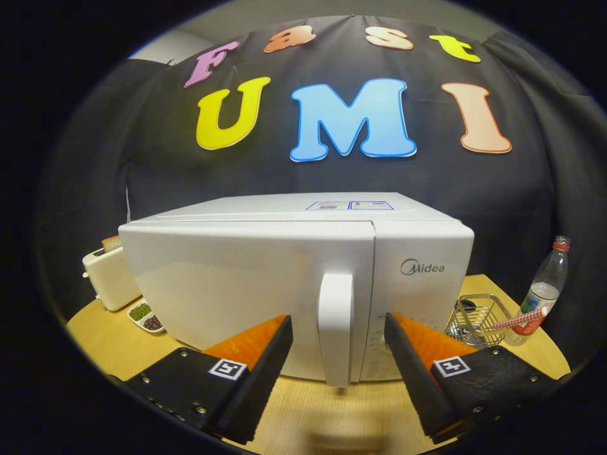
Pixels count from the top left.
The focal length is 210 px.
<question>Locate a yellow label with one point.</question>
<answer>I don't see the yellow label anywhere in the frame.</answer>
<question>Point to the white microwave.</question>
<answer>column 284, row 285</answer>
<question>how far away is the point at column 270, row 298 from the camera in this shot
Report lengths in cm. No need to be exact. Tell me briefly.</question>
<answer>I'd estimate 15 cm.</answer>
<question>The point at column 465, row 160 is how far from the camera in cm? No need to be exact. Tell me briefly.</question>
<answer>38 cm, roughly.</answer>
